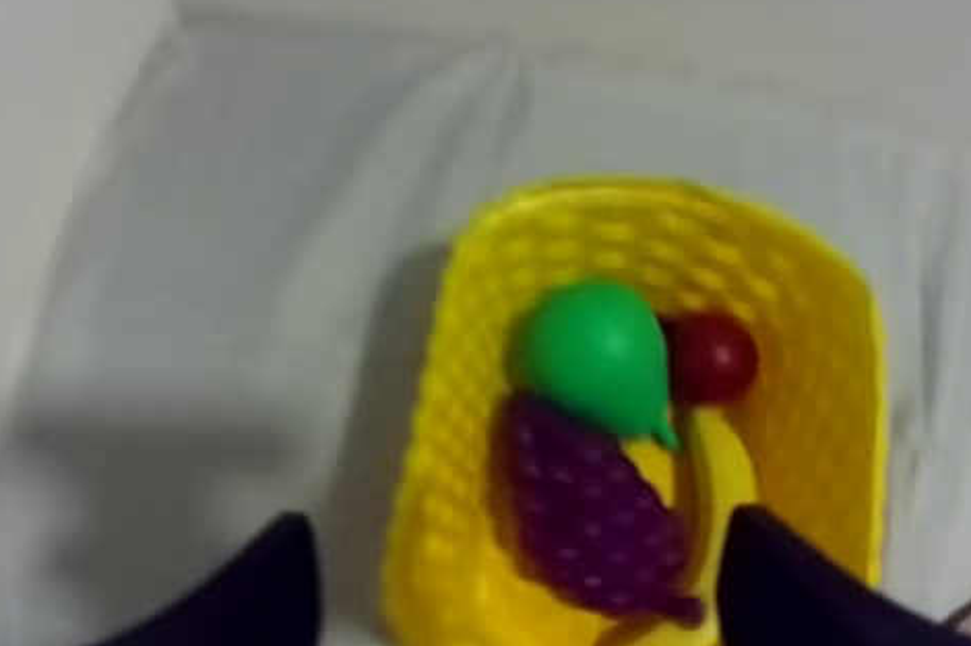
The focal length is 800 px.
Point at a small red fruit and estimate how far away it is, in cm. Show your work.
Pixel: (711, 349)
Opposite edges: (707, 312), (718, 402)
Span in pixels = √((718 − 707)² + (402 − 312)²) = 91 px
True span ≈ 4.6 cm
Distance = focal length × true span ÷ span in pixels = 800 × 4.6 ÷ 91 = 40.4 cm
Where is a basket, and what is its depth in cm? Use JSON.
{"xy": [711, 254], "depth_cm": 38.5}
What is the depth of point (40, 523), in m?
0.404
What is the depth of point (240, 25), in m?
0.546
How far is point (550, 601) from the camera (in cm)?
35.0
